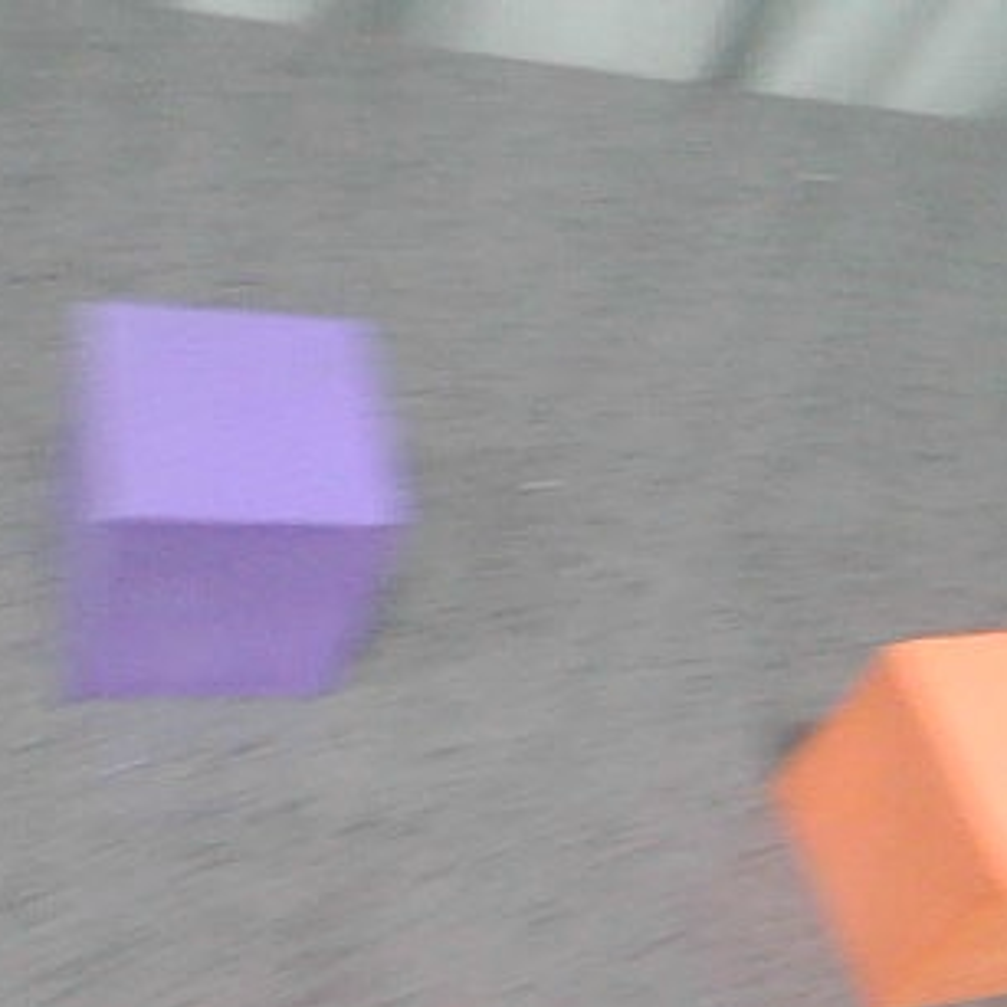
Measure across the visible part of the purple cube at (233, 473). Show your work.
Real span ~ 8.4 cm
Edge pixels: (231, 314), (237, 695)
Span in the image = sqrt((237 - 231)**2 + (695 - 314)**2) = 381 px
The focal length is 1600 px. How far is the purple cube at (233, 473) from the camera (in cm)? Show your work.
Distance = focal length * real span / span in the image = 1600 * 8.4 / 381 = 35.3 cm
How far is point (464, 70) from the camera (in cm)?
54.4
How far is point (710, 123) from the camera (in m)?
0.566
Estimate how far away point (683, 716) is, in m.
0.401
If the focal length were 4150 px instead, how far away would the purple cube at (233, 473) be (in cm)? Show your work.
Distance = focal length * real span / span in the image = 4150 * 8.4 / 381 = 91.5 cm
